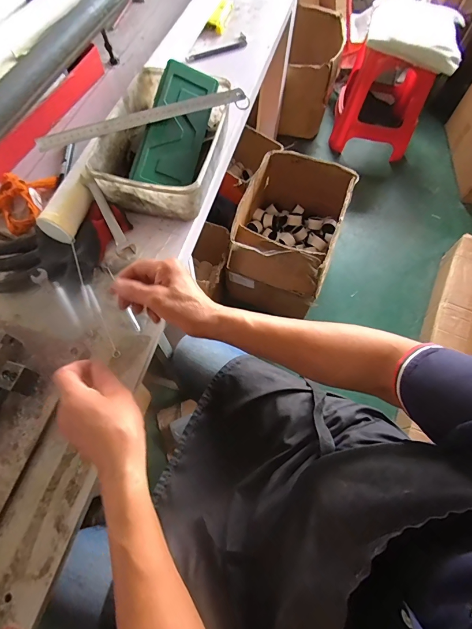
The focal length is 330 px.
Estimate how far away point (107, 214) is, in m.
0.485
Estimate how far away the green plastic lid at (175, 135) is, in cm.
51.9
